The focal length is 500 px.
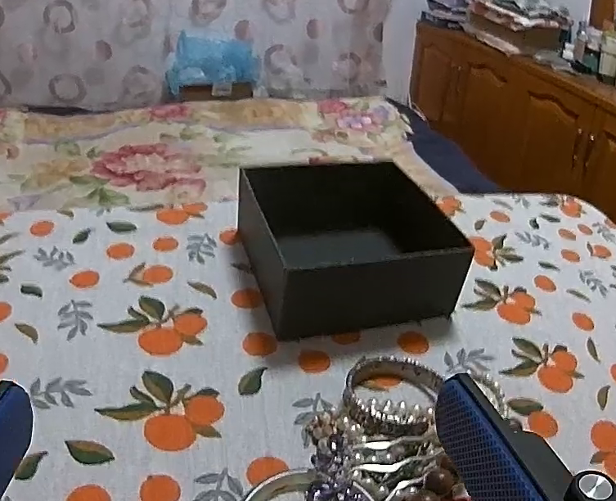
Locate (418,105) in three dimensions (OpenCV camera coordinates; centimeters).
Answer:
(55.9, -70.7, 238.2)

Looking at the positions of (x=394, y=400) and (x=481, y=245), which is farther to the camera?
(x=481, y=245)

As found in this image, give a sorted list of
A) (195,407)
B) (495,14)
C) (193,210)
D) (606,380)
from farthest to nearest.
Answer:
(495,14), (193,210), (606,380), (195,407)

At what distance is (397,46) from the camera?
7.465 feet

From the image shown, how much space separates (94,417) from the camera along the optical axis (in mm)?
240

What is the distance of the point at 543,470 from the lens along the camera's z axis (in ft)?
0.254

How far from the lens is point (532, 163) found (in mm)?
1672

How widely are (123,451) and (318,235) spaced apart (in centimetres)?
23.5

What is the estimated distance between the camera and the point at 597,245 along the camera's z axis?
0.451m

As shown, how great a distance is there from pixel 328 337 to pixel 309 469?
0.097 meters

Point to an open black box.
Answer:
(351, 250)

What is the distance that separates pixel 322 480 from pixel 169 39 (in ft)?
6.870

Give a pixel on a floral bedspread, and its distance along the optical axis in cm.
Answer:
[155, 151], 122.5 cm

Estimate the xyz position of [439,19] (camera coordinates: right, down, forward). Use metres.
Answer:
(0.645, -1.063, 2.129)

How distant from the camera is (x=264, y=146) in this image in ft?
4.252

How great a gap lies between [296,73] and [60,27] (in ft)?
3.471

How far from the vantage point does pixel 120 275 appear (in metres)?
0.340

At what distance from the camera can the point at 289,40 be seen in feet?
6.872
